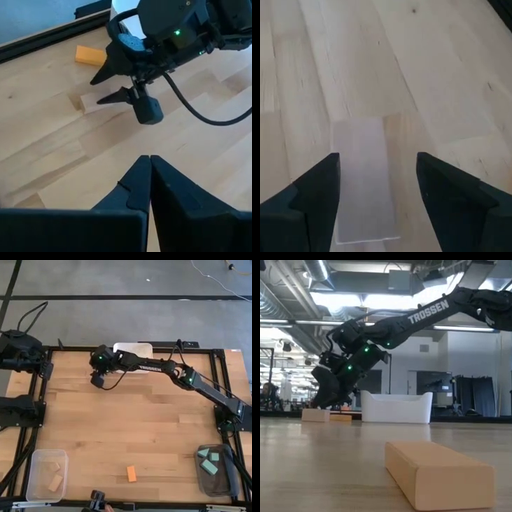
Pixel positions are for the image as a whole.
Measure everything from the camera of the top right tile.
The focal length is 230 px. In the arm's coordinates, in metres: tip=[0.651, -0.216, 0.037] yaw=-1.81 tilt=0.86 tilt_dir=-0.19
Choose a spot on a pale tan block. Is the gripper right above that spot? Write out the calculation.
Pale tan block: pixel (363, 178)
Spot straight below the gripper: (379, 182)
Error right in the picture ≈ -0.010 m
Error up in the picture ≈ 0.003 m
Picture right, in the arm's axes = (cos(yaw), sin(yaw)) = (cos(-1.81), sin(-1.81)) = (-0.237, -0.972)
Picture up, in the arm's axes = (-sin(yaw), cos(yaw)) = (0.972, -0.237)
Move = error right × picture right + error up × picture up = -0.010 × (-0.237, -0.972) + 0.003 × (0.972, -0.237) = (0.005, 0.009) m
New position = tip + move = (0.651, -0.216) + (0.005, 0.009) = (0.656, -0.207) m
Distance to move = √(0.005² + 0.009²) = 0.010 m
Lined up (within 0.02 m)? 0.010 < 0.02, so yes
